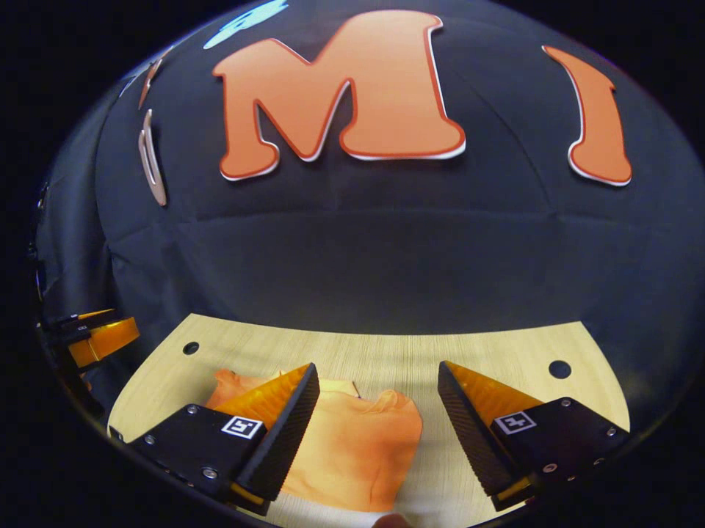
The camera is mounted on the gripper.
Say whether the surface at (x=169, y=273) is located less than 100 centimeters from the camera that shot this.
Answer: Yes
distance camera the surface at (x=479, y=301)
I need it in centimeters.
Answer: Around 35.8 centimeters
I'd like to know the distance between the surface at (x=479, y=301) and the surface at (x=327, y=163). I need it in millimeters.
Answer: Around 344 millimeters
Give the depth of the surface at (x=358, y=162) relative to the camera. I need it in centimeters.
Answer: Around 26.8 centimeters
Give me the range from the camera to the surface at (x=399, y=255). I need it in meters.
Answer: Around 0.339 meters
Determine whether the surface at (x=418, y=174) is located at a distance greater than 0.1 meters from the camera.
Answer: Yes
